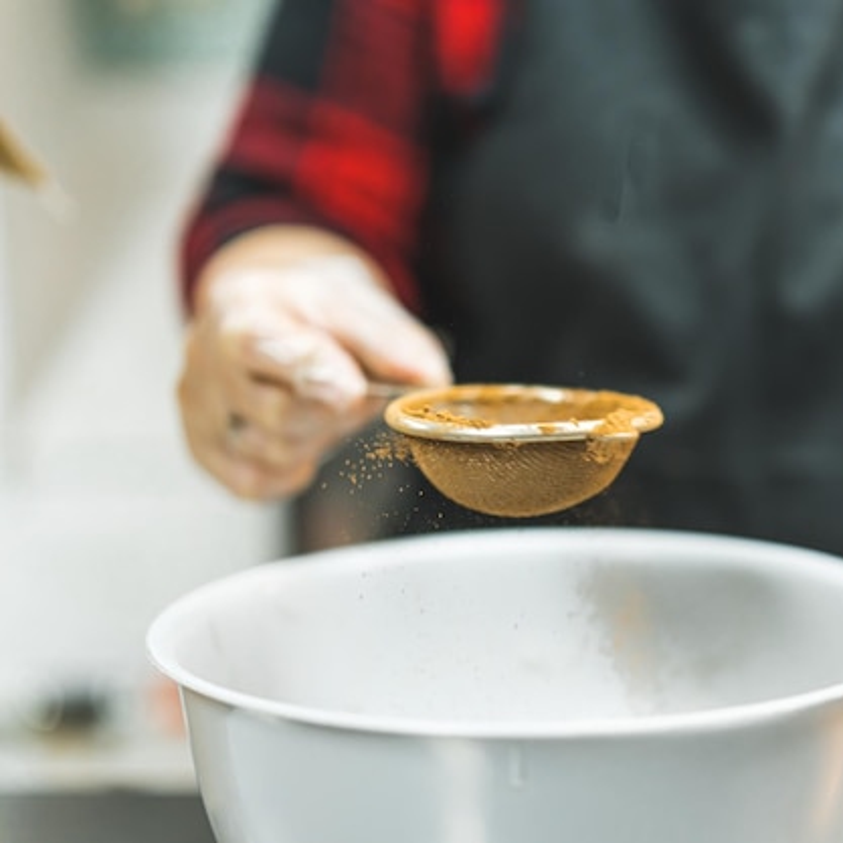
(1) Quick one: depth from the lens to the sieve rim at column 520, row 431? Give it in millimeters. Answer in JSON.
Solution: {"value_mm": 590}
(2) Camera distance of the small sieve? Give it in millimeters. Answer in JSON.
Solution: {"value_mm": 593}
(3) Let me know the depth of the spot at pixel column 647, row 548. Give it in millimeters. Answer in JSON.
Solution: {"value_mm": 648}
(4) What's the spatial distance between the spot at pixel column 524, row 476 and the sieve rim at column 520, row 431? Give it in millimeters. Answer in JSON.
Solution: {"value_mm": 21}
